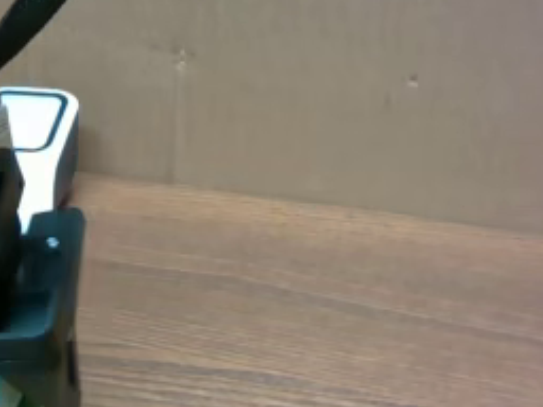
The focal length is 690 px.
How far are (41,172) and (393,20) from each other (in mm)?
301

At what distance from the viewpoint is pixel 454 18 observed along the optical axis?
0.573 meters

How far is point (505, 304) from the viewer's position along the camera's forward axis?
1.701 feet

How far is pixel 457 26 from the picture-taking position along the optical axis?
57.5 cm

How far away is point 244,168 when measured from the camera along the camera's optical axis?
0.640 meters

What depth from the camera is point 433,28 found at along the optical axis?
0.578 m

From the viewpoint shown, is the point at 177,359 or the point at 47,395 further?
the point at 177,359

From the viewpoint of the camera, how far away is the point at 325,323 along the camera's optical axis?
1.537ft

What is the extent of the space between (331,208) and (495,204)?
0.130 meters

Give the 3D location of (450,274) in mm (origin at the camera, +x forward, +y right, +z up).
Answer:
(551, 127, -53)

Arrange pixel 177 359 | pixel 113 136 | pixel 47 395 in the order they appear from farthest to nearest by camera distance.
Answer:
pixel 113 136 → pixel 177 359 → pixel 47 395

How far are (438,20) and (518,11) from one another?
2.15 inches

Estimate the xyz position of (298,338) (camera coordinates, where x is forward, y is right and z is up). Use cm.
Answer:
(44.9, 1.5, -8.5)

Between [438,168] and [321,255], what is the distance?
13.8 centimetres

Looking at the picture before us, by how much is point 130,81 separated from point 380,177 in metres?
0.235

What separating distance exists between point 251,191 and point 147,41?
0.167 meters

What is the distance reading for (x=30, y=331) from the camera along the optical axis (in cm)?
17.9

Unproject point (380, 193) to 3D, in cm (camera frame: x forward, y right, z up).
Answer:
(63.6, 9.0, 0.8)

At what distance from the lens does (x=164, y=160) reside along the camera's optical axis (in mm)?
647

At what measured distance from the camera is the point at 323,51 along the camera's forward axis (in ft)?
1.945

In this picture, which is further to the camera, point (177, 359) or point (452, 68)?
point (452, 68)

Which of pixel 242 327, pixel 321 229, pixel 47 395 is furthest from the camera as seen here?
pixel 321 229

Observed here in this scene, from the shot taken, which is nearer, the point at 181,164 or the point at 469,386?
the point at 469,386
